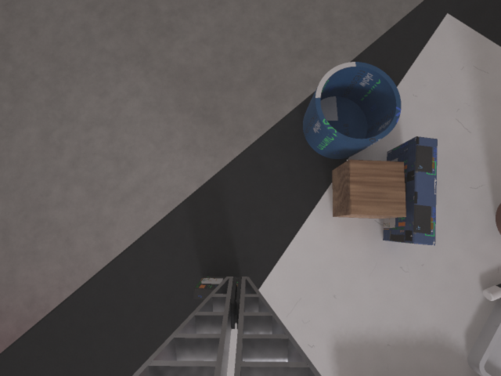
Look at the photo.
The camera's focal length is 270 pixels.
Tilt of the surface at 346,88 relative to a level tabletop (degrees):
88
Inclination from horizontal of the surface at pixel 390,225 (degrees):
90
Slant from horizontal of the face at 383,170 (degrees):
0
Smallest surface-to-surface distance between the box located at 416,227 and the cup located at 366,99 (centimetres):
2.2
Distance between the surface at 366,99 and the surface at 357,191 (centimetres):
10.1
